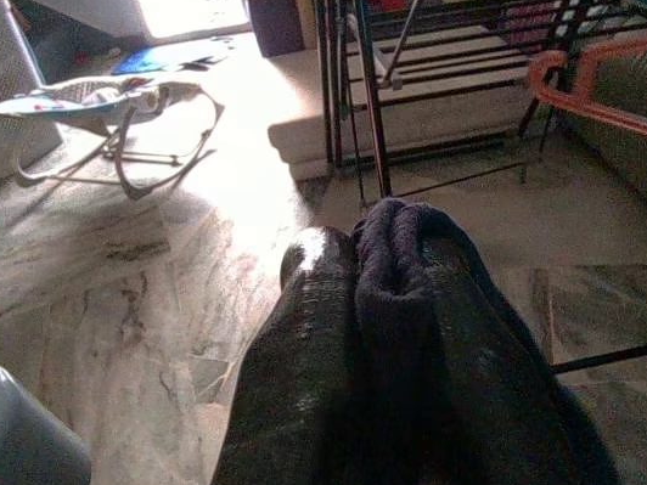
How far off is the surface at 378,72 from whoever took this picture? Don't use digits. seventy-one centimetres
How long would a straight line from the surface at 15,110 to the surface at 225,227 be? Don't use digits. fifty-seven centimetres
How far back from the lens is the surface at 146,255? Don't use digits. one hundred eighteen centimetres
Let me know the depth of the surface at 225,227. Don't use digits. one hundred twenty-three centimetres
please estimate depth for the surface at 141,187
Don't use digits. one hundred thirty-four centimetres
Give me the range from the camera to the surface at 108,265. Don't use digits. one hundred seventeen centimetres
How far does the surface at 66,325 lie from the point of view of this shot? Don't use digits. one hundred four centimetres
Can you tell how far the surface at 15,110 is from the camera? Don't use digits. one hundred seventeen centimetres
